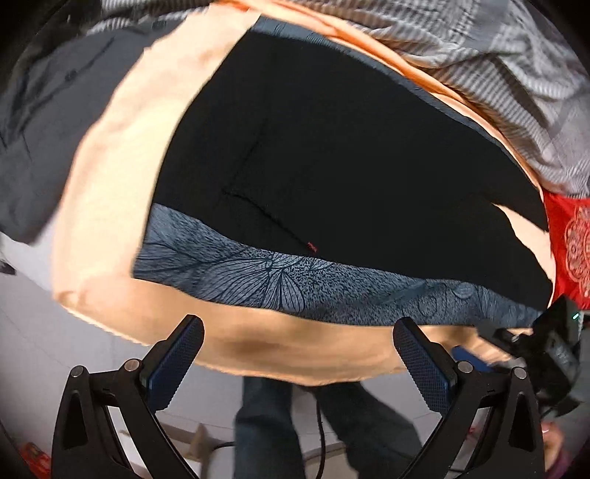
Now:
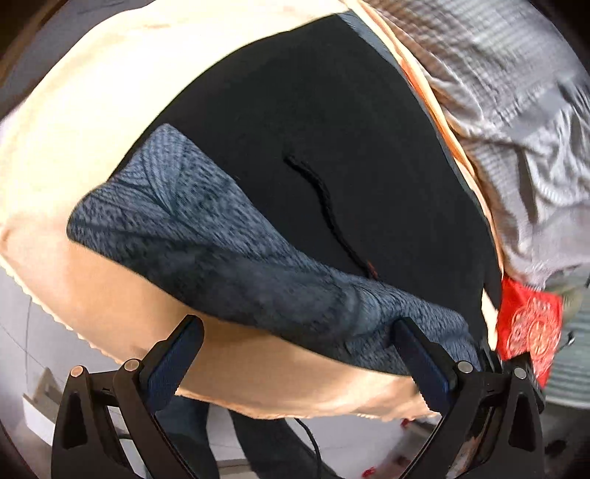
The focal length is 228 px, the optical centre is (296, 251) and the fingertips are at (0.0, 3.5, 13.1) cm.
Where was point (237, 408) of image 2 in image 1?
[289, 378]
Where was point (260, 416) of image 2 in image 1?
[313, 383]
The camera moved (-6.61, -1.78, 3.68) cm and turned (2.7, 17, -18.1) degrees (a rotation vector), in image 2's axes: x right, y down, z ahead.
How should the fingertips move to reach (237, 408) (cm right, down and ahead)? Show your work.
Same point in image 1: (289, 378)
Lens distortion: too large to triangulate
Estimated depth ≈ 16.8 cm
Right of the camera ≈ -5.4 cm
Down from the camera ≈ 14.4 cm
From the fingertips = (right, down, depth) − fingertips = (-5.4, 14.4, 16.8) − (0.0, 3.5, 13.1) = (-5.4, 10.9, 3.7) cm
If I closed now, would that point be between the fingertips? no
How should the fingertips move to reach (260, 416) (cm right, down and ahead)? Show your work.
Same point in image 1: (313, 383)
Lens distortion: large, but it has little effect on this depth
With the camera's turn undone = (313, 383) rotated by (-2.7, -17, 18.1) degrees = (197, 392)
Parallax in x = 197 − 260 = -63 px
Pixels from centre = 197 − 296 = -99 px
Depth = (focal length × move right − pixels from centre × move ahead) / parallax = (228 × (-6.61) − (-99) × 3.68) / (-63) = (-1507.08 − (-364.32)) / (-63) = -1142.76 / (-63) = 18.1 cm
Right of the camera ≈ -3.6 cm
Down from the camera ≈ 16.3 cm
From the fingertips = (right, down, depth) − fingertips = (-3.6, 16.3, 18.1) − (0.0, 3.5, 13.1) = (-3.6, 12.8, 5.0) cm
If I closed now, would that point be between the fingertips? no
